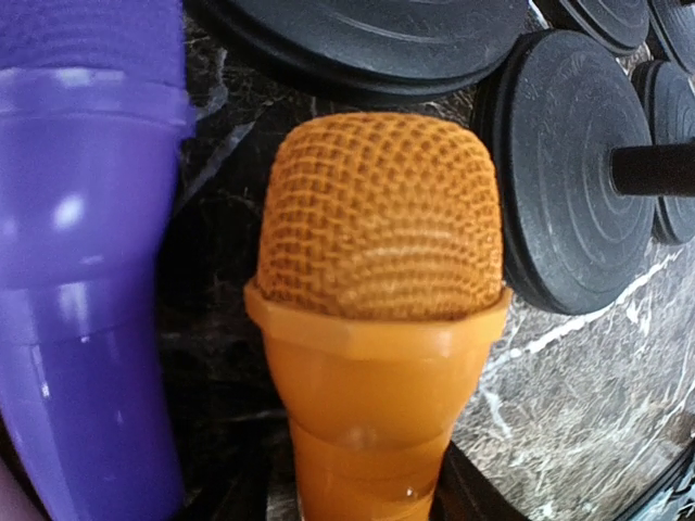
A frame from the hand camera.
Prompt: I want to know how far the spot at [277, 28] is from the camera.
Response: about 6.7cm

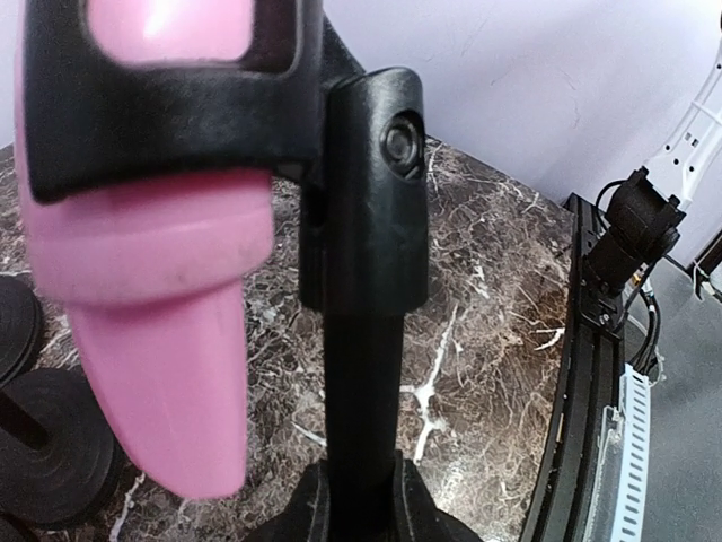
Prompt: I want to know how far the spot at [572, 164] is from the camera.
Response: about 55.6cm

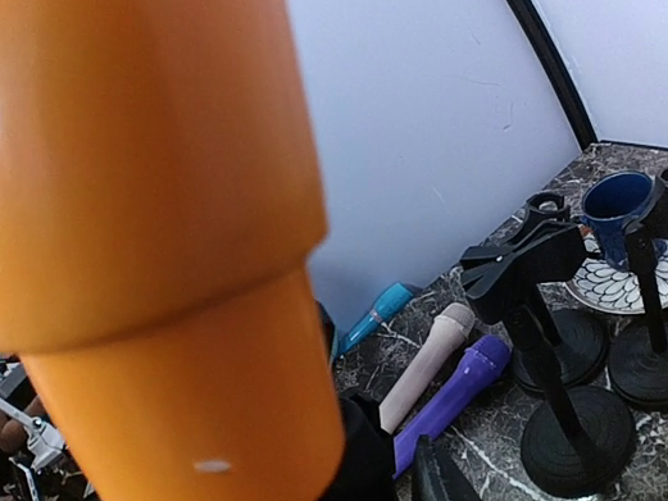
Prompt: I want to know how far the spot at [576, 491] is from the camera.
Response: about 28.8cm

